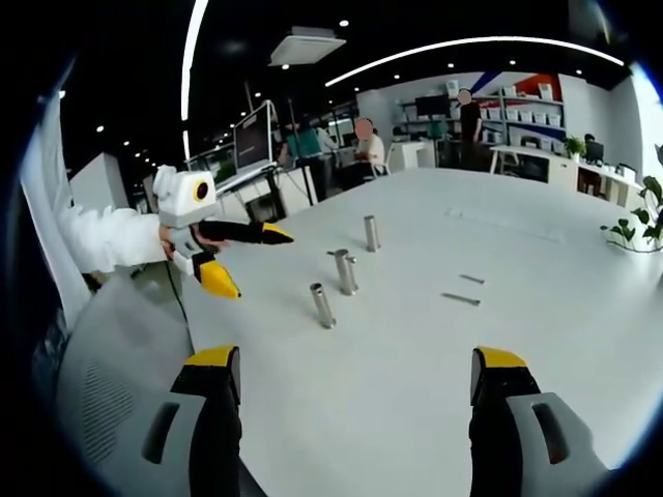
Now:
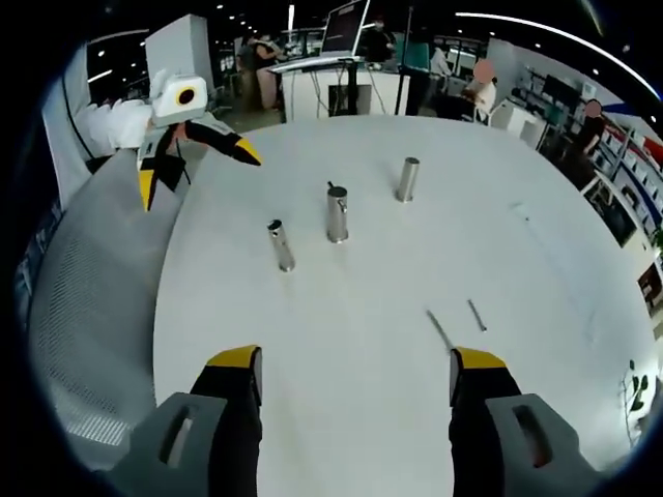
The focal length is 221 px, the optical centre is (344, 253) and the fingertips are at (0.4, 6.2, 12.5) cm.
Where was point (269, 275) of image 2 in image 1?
[321, 334]
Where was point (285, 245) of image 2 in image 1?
[326, 303]
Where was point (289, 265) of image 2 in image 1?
[332, 322]
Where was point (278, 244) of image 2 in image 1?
[321, 303]
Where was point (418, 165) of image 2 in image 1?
[374, 219]
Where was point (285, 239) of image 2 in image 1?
[325, 297]
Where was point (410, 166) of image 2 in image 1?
[369, 221]
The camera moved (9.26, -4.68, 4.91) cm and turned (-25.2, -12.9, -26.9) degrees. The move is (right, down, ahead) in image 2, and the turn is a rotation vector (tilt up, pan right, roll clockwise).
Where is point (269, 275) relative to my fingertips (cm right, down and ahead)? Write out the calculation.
Same point in image 1: (321, 334)
Lens distortion: small
Without the rotation = (321, 334) rotated by (25.2, 12.9, 26.9) degrees = (360, 230)
Parallax in x = 360 - 269 = 91 px
Pixels from centre = 360 - 344 = 16 px
Depth = (focal length * move right - pixels from centre * move ahead) / parallax = (221 * 9.26 - 16 * 4.91) / 91 = (2046.46 - 78.56) / 91 = 1967.9 / 91 = 21.6 cm
Right of the camera: about -7.7 cm
Down from the camera: about 2.3 cm
Offset = (right, down, depth) - fingertips = (-7.7, 2.3, 21.6) - (0.4, 6.2, 12.5) = (-8.1, -3.9, 9.1) cm
Would the fingertips close on that exact spot? no
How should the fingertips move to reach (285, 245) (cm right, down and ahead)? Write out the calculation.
Same point in image 1: (326, 303)
Lens distortion: small
Without the rotation = (326, 303) rotated by (25.2, 12.9, 26.9) degrees = (377, 206)
Parallax in x = 377 - 285 = 92 px
Pixels from centre = 377 - 344 = 33 px
Depth = (focal length * move right - pixels from centre * move ahead) / parallax = (221 * 9.26 - 33 * 4.91) / 92 = (2046.46 - 162.03) / 92 = 1884.43 / 92 = 20.5 cm
Right of the camera: about -5.7 cm
Down from the camera: about -0.7 cm
Offset = (right, down, depth) - fingertips = (-5.7, -0.7, 20.5) - (0.4, 6.2, 12.5) = (-6.1, -6.9, 8.0) cm
Would the fingertips close on that exact spot? no
